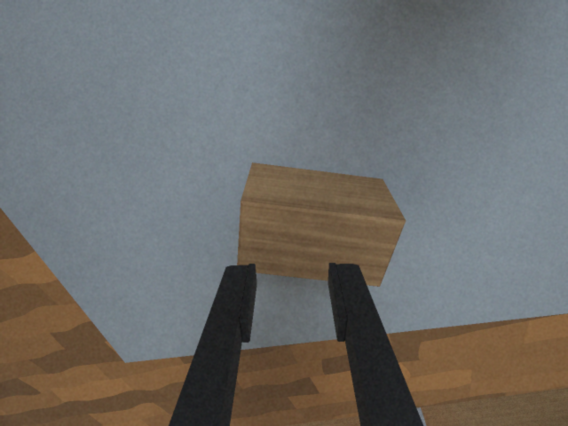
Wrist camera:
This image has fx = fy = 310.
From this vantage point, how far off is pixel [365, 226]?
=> 4.9 in
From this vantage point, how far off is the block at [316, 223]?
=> 4.9 in
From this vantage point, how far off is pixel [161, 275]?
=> 7.7 in
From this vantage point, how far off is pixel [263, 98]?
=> 5.4 in
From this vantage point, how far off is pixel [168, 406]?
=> 11.1 in
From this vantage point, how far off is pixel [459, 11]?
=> 4.7 in
